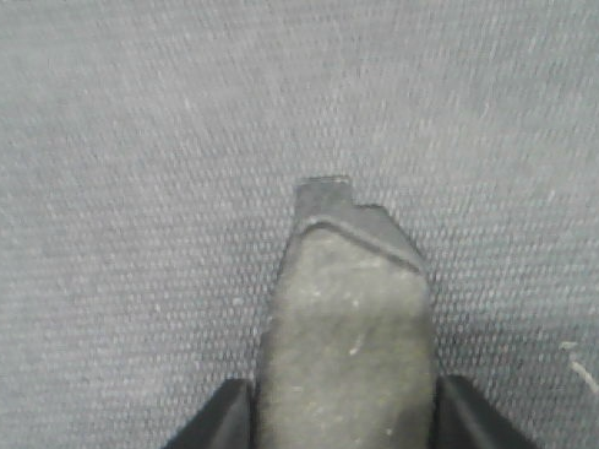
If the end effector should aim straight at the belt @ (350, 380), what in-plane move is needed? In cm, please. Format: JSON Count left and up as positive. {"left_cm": -0.1, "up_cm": 0.8}
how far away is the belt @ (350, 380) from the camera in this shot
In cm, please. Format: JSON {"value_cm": 11.9}
